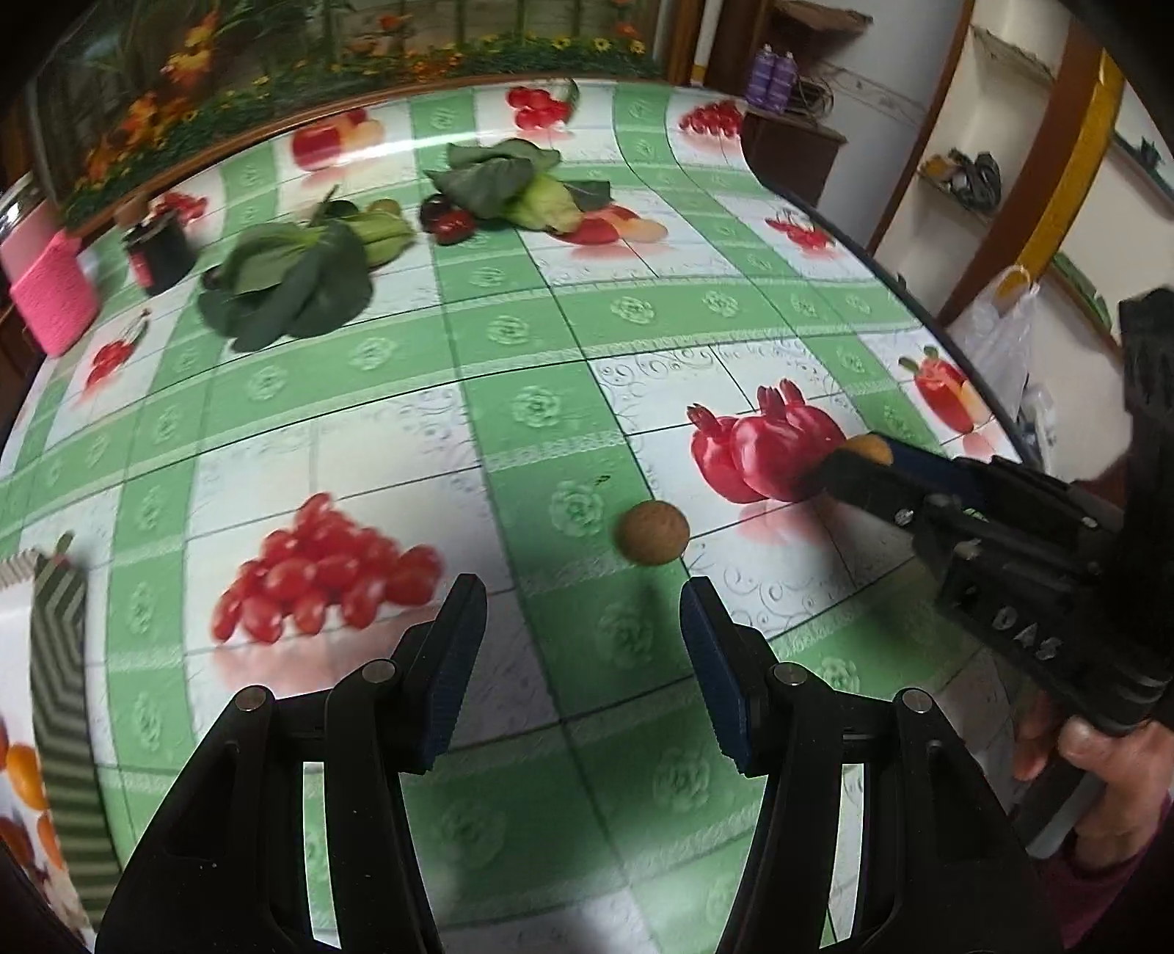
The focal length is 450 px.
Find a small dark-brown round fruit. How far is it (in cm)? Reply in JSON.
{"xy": [654, 531], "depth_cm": 14.8}
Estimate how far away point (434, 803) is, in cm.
10.6
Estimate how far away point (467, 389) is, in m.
0.188
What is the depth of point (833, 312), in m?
0.264
